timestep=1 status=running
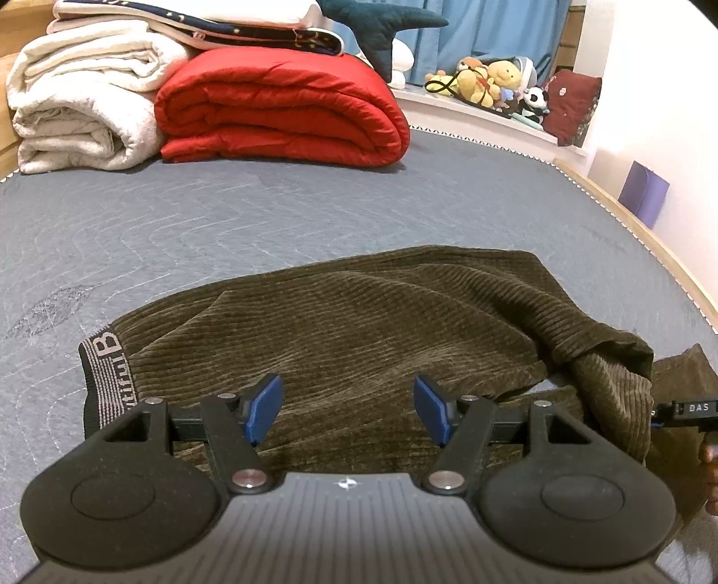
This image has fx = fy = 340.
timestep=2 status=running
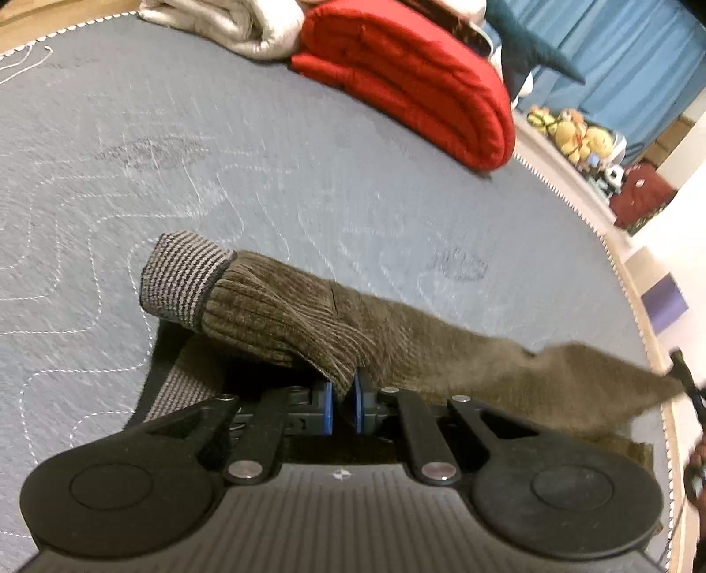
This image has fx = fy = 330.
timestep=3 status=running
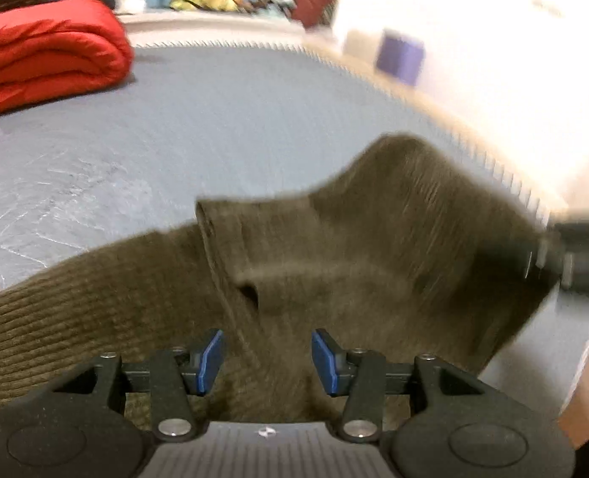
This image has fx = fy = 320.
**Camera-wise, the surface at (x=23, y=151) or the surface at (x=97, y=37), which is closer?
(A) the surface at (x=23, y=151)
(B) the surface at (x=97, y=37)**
A

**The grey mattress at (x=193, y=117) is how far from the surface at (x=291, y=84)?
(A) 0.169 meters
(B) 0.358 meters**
B

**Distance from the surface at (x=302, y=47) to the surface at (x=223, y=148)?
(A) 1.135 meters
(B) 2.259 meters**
A

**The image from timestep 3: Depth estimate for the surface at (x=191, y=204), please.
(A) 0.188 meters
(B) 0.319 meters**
B

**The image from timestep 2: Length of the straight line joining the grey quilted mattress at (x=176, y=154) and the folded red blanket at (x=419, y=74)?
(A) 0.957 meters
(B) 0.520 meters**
B

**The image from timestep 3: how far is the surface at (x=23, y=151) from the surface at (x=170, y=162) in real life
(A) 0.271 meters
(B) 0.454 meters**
A

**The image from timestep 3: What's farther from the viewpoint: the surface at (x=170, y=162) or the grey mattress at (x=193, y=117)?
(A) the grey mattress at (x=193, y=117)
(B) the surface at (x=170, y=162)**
A

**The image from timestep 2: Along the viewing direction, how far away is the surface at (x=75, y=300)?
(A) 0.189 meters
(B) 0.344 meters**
A

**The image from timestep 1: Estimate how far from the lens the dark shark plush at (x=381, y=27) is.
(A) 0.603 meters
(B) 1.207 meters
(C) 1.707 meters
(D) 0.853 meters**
A

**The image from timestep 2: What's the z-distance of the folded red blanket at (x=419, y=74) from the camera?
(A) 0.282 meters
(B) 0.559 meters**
B

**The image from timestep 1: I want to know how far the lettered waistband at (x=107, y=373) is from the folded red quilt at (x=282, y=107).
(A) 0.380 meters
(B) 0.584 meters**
B

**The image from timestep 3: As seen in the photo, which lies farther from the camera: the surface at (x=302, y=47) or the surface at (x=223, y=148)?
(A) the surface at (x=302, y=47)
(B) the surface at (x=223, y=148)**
A

